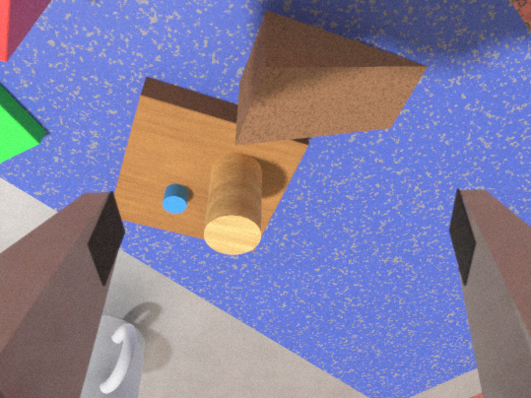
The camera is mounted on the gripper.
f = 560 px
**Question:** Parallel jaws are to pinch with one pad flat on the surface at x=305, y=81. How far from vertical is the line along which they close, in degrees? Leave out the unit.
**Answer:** 32

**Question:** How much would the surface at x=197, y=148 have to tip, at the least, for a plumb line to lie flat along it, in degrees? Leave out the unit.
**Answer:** 90

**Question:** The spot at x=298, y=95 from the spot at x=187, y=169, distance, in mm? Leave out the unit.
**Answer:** 103

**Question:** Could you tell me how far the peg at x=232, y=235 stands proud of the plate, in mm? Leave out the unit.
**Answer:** 55

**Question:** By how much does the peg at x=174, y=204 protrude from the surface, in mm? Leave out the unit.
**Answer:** 12

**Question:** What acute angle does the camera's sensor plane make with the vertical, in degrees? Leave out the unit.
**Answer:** 47

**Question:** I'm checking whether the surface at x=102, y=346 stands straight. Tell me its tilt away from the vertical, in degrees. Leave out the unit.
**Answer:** 3

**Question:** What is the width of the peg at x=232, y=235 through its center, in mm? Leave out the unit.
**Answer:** 32

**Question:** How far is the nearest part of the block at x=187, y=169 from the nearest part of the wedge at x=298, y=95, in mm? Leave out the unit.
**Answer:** 16

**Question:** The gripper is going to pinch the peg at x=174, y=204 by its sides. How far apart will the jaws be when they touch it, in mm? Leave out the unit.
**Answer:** 15

